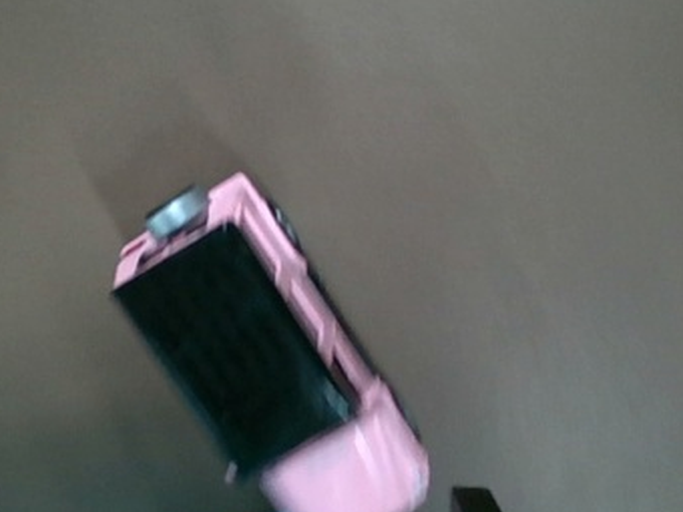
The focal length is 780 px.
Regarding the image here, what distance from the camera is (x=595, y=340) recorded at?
0.28 meters

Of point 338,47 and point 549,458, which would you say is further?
point 549,458

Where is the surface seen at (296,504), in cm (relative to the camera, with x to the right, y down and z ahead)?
(-1.5, 7.8, 24.8)

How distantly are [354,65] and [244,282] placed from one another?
8.5 centimetres

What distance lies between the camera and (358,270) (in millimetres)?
268

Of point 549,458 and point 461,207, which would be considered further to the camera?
point 549,458

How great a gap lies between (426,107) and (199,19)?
80 millimetres

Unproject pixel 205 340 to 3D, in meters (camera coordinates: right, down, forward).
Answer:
(-0.039, 0.024, 0.219)

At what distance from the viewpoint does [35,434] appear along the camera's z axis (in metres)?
0.28

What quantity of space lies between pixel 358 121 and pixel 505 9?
59 millimetres

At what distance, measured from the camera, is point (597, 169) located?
262 millimetres

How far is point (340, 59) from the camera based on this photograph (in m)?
0.25

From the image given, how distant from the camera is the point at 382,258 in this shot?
0.876 ft

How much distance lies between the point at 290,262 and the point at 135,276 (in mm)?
52

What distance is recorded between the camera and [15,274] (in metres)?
0.27

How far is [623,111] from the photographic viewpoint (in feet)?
0.85

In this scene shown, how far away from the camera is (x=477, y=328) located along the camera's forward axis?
0.27 metres

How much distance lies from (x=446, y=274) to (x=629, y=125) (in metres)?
0.08

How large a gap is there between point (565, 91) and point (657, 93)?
0.03 m

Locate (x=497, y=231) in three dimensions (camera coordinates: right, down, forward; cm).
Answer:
(5.2, -0.8, 26.6)
